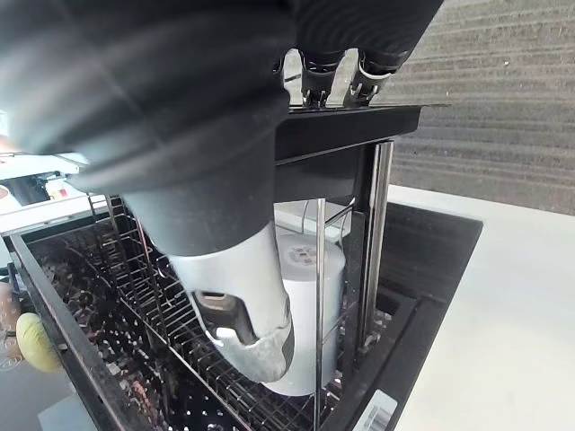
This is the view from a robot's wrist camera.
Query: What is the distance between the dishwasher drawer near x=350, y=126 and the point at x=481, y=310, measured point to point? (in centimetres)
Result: 25.0
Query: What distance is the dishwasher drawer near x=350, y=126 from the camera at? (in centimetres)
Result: 11.8
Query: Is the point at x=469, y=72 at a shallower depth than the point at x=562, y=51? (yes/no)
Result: no
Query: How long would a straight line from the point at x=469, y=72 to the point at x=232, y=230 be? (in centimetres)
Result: 64.2
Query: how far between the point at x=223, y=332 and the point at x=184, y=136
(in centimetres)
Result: 5.3
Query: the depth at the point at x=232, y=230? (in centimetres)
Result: 6.2
